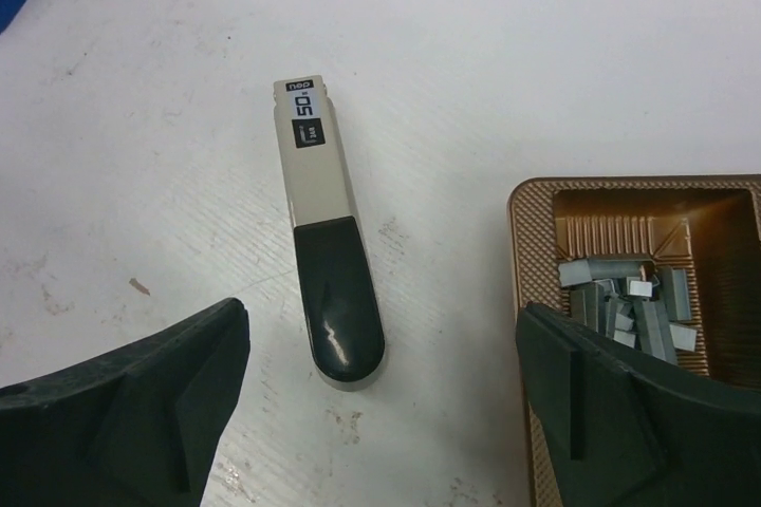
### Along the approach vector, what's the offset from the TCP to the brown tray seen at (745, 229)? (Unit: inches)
Around 2.5 inches to go.

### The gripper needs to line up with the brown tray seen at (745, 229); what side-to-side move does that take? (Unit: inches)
Something like 6.7 inches right.

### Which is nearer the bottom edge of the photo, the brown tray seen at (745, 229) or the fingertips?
The fingertips are nearer the bottom of the photo than the brown tray seen at (745, 229).

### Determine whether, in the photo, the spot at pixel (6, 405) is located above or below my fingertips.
In the photo, the spot at pixel (6, 405) is below the fingertips.

